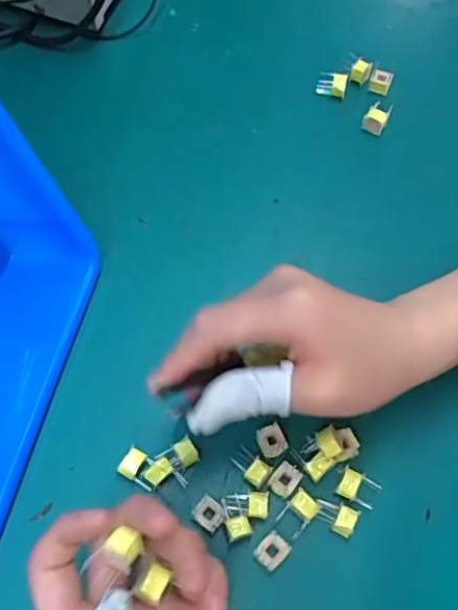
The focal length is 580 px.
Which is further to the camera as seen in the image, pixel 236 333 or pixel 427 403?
pixel 427 403

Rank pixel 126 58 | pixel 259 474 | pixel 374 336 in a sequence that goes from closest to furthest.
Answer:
pixel 374 336
pixel 259 474
pixel 126 58

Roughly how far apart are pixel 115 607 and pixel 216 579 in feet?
0.19

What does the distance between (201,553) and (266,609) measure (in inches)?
3.70

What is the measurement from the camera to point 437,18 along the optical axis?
501mm

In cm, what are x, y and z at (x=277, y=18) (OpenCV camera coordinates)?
(4.3, -25.1, 50.8)

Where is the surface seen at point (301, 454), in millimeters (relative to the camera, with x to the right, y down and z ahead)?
(42, 86, 333)

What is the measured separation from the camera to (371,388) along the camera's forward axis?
27.6 centimetres

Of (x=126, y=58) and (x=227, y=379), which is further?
(x=126, y=58)

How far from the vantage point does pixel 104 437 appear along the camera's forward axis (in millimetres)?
352

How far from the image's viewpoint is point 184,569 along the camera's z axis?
24.7 centimetres

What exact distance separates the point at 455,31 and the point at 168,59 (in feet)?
0.81

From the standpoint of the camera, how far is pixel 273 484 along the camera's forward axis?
0.33 m

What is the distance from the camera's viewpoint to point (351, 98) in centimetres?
46.8

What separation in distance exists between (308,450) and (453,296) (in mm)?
118

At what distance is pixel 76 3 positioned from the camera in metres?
0.46

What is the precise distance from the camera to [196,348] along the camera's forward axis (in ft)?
0.85

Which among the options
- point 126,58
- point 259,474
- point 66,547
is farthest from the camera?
point 126,58

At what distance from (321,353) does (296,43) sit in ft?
1.11

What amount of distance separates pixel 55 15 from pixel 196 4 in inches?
4.86

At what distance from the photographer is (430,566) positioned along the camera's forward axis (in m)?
0.33

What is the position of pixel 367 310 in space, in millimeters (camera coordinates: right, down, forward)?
(67, 3, 283)
